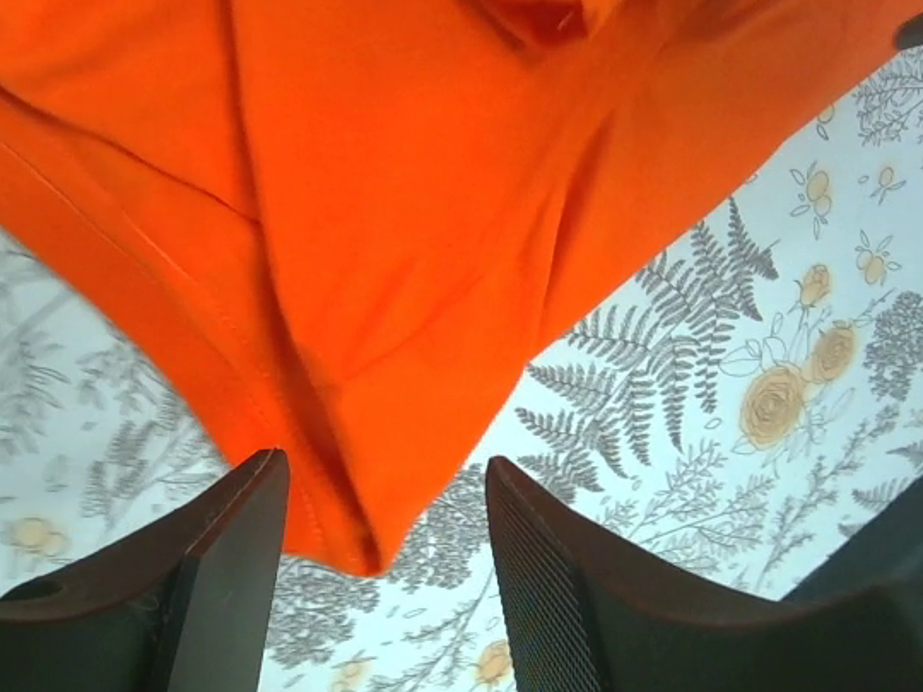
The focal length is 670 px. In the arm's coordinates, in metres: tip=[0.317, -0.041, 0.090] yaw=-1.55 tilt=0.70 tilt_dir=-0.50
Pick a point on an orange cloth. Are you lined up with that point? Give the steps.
Orange cloth: pixel (340, 188)
Going straight down, the gripper lands at: (294, 384)
Offset right in the image: about 0.015 m
Offset up in the image: about 0.061 m
Image right, in the arm's axes = (cos(yaw), sin(yaw)) = (cos(-1.55), sin(-1.55)) = (0.021, -1.000)
Image up, in the arm's axes = (-sin(yaw), cos(yaw)) = (1.000, 0.021)
Move = offset right * image right + offset up * image up = 0.015 * (0.021, -1.000) + 0.061 * (1.000, 0.021) = (0.061, -0.014) m
Target = tip + move = (0.317, -0.041) + (0.061, -0.014) = (0.378, -0.055) m
Length of the move = sqrt(0.061^2 + (-0.014)^2) = 0.063 m
Lined up (within 0.02 m)? 0.063 >= 0.02, so no
